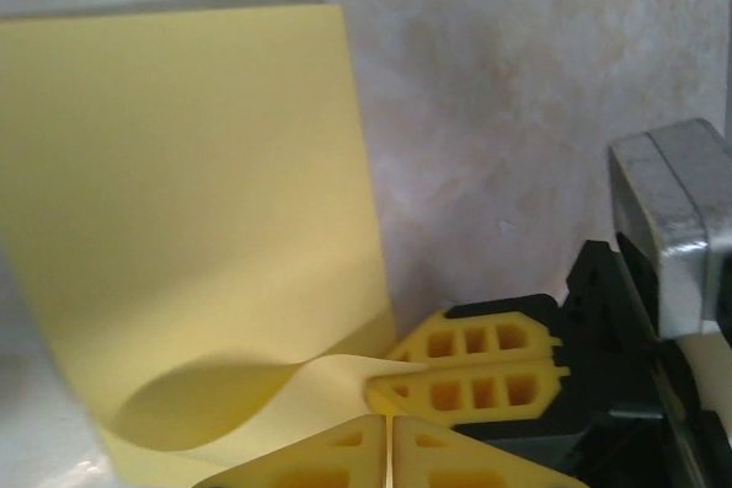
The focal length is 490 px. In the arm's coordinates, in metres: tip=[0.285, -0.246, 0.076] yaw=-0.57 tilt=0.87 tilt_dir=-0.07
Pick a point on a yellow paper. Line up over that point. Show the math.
Yellow paper: at (187, 207)
Spot straight below the gripper: (231, 371)
Error right in the image ≈ -0.012 m
Error up in the image ≈ 0.046 m
Image right, in the arm's axes = (cos(yaw), sin(yaw)) = (cos(-0.57), sin(-0.57)) = (0.842, -0.540)
Image up, in the arm's axes = (-sin(yaw), cos(yaw)) = (0.540, 0.842)
Move = error right × image right + error up × image up = -0.012 × (0.842, -0.540) + 0.046 × (0.540, 0.842) = (0.015, 0.045) m
New position = tip + move = (0.285, -0.246) + (0.015, 0.045) = (0.300, -0.201) m
Distance to move = √(0.015² + 0.045²) = 0.047 m
Lined up before the move (within 0.02 m)? 0.047 ≥ 0.02, so no
